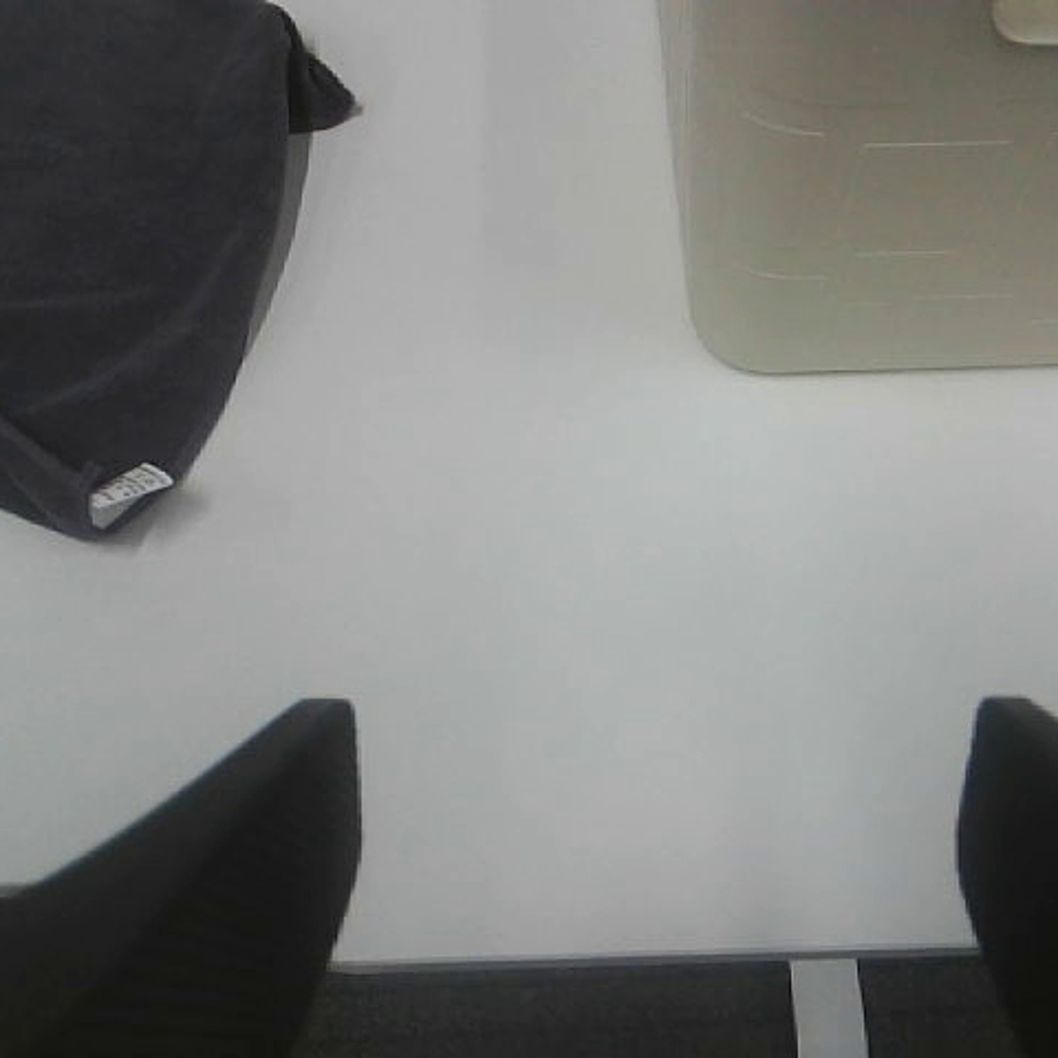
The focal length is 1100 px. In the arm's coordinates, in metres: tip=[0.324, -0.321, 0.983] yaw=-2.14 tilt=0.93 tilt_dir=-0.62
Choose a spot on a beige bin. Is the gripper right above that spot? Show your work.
Beige bin: at (948, 199)
Going straight down, the gripper lands at: (583, 1041)
Error right in the image ≈ 0.108 m
Error up in the image ≈ 0.233 m
Image right, in the arm's axes = (cos(yaw), sin(yaw)) = (cos(-2.14), sin(-2.14)) = (-0.539, -0.842)
Image up, in the arm's axes = (-sin(yaw), cos(yaw)) = (0.842, -0.539)
Move = error right * image right + error up * image up = 0.108 * (-0.539, -0.842) + 0.233 * (0.842, -0.539) = (0.138, -0.217) m
Goal = tip + move = (0.324, -0.321) + (0.138, -0.217) = (0.462, -0.538) m
Distance to move = sqrt(0.138^2 + (-0.217)^2) = 0.257 m
Lined up (within 0.02 m)? 0.257 >= 0.02, so no
